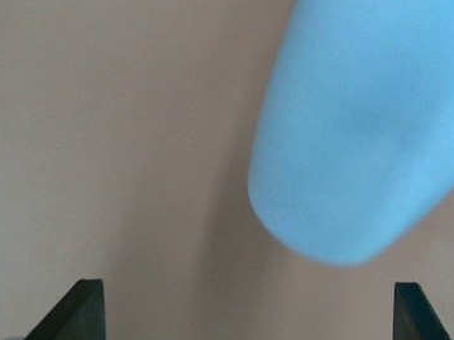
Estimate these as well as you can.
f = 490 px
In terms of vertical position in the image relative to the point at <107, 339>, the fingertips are further up.
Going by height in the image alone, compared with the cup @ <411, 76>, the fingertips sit lower.
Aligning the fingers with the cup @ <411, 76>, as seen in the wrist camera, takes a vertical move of 71 mm up.
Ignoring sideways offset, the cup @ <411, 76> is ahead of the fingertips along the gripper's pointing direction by 41 mm.
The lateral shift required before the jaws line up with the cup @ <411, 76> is 63 mm right.
